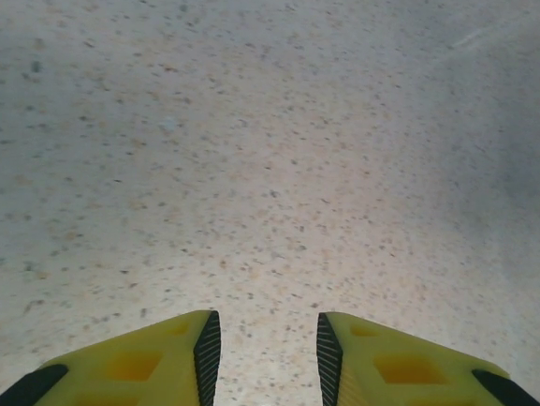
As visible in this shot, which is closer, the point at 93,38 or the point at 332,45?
the point at 93,38

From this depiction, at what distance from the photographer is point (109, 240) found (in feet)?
0.564

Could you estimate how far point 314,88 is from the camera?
247mm

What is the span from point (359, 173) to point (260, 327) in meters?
0.126

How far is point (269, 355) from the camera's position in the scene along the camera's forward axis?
210mm

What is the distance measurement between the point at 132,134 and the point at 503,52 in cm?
40.3

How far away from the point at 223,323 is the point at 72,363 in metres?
0.140

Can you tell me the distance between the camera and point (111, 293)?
0.171 m

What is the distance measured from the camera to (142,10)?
19.0 centimetres

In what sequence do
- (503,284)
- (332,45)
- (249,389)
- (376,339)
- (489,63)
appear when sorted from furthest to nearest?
(489,63)
(503,284)
(332,45)
(249,389)
(376,339)

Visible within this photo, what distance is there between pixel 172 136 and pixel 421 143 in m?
0.207

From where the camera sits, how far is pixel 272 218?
22.0cm

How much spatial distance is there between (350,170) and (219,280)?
0.397 feet

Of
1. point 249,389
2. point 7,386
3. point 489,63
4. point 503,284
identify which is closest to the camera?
point 7,386

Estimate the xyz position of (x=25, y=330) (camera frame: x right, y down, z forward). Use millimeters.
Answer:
(-103, 54, 152)

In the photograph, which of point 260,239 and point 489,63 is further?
point 489,63

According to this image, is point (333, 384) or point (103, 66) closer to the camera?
point (333, 384)

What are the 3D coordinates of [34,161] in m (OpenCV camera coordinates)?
(-0.105, -0.018, 0.159)

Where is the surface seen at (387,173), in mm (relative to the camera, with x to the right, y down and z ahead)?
(89, -22, 276)

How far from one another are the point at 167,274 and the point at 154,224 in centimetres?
2.6

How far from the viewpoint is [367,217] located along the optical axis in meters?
0.260

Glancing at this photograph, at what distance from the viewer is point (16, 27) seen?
160 millimetres

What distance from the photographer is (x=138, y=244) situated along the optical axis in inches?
7.03
